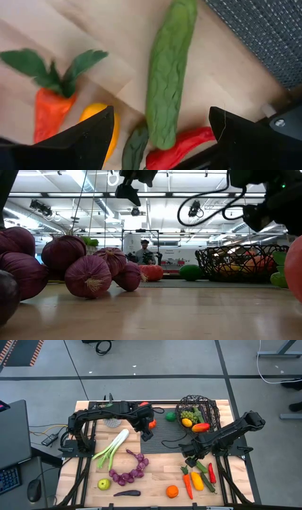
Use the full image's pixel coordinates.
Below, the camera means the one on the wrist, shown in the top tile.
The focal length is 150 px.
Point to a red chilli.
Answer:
(177, 144)

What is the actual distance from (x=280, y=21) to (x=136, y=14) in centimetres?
12.3

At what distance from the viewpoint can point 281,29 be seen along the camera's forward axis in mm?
132

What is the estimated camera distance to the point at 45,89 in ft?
0.493

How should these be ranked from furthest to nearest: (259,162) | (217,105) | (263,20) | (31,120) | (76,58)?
(31,120) > (217,105) > (76,58) > (263,20) > (259,162)

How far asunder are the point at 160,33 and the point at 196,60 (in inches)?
2.16

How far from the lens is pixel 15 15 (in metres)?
0.138

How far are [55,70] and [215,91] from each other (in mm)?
167

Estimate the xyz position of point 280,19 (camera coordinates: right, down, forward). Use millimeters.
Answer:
(110, -56, 128)

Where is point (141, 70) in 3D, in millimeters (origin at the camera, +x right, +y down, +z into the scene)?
(-10, -17, 163)

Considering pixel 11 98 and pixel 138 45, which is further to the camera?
pixel 11 98

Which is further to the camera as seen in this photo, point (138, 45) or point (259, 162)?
point (138, 45)

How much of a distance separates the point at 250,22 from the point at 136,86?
4.88 inches

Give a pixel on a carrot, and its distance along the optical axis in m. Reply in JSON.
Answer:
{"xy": [49, 111], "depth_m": 0.156}

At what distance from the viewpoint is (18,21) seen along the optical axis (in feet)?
0.462

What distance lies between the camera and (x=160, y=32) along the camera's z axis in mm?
116

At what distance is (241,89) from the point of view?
0.556 feet

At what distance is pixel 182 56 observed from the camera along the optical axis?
123 mm

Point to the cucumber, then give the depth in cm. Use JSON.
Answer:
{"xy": [168, 75], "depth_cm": 13.1}

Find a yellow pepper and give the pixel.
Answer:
[94,110]

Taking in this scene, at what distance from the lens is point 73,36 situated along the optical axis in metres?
0.146
